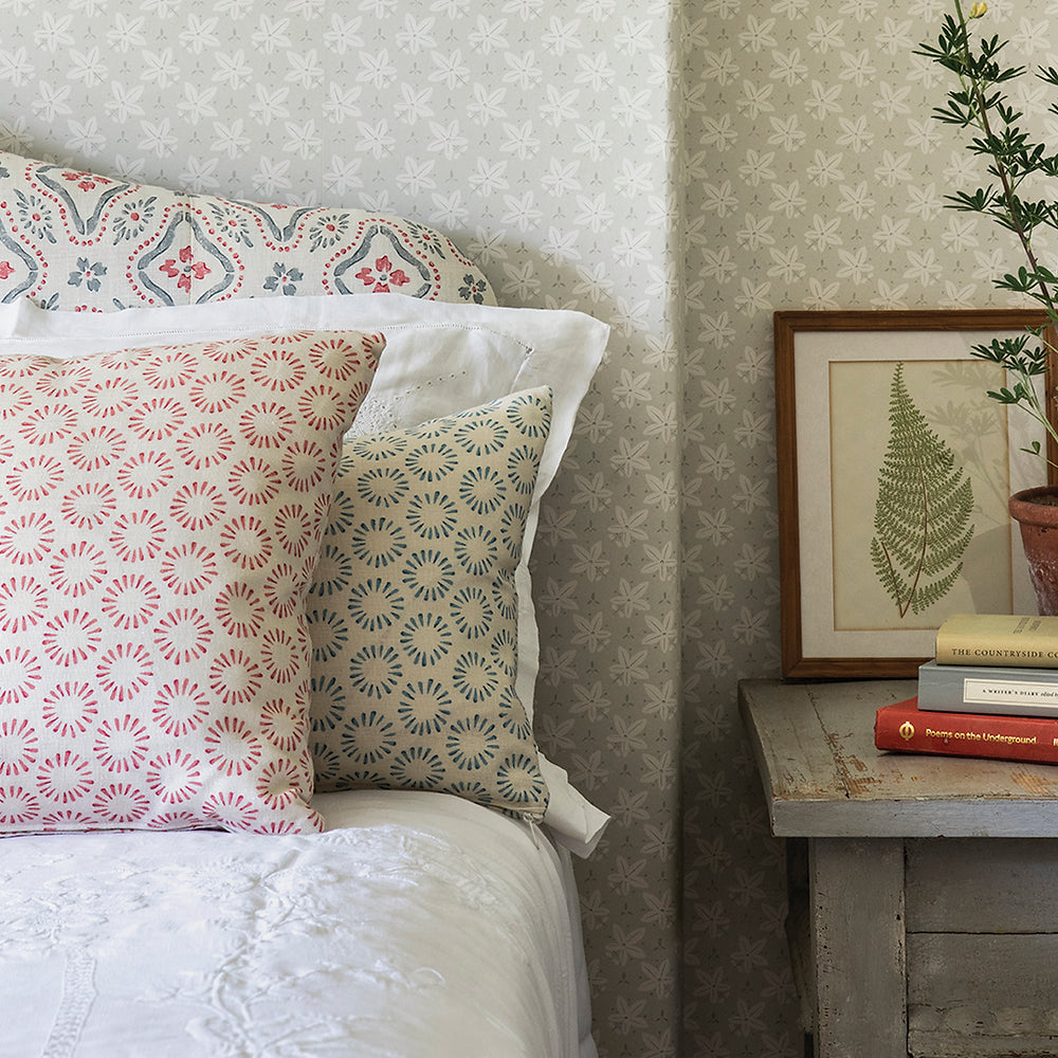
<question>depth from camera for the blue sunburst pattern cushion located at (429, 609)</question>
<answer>172 cm.</answer>
